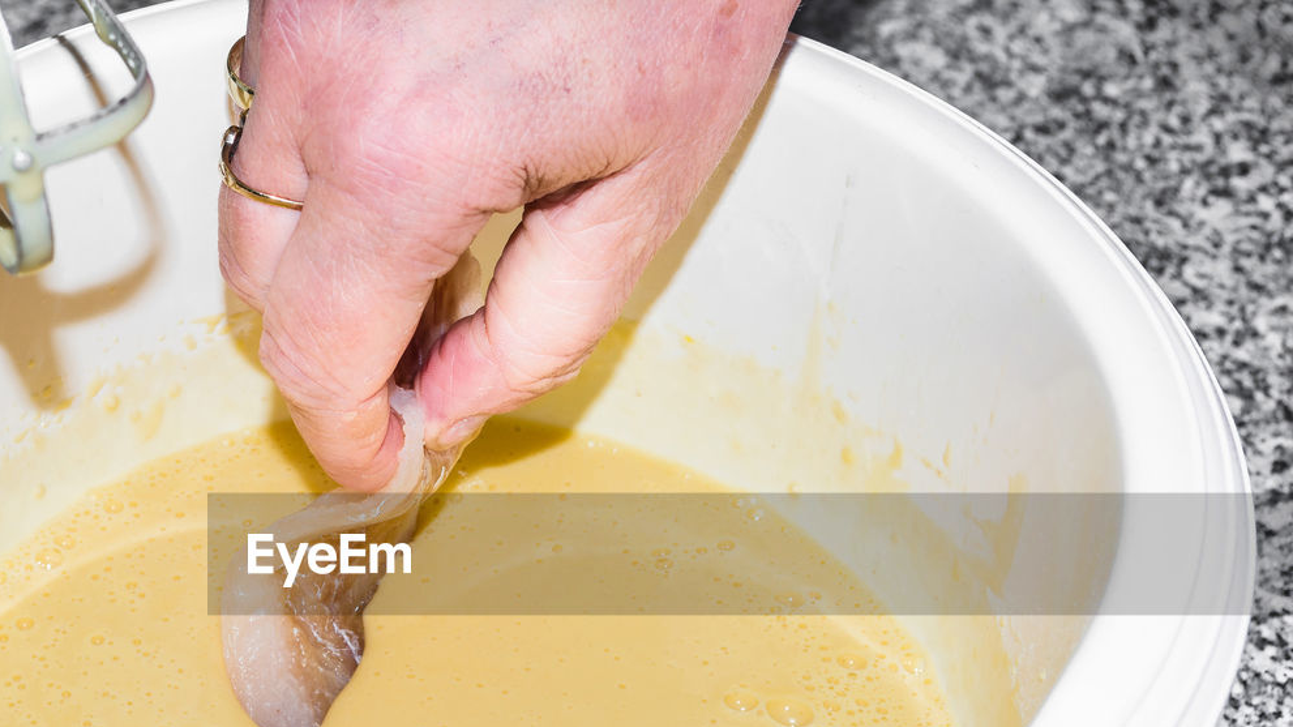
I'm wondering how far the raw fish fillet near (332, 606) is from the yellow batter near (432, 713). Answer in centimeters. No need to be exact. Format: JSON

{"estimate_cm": 3}

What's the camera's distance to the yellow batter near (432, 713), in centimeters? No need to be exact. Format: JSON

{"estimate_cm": 47}

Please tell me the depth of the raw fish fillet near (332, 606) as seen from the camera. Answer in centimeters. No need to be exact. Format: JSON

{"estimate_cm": 48}

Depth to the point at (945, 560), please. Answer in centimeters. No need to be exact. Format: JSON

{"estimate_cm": 48}

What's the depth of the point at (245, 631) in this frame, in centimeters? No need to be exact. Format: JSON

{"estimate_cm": 47}

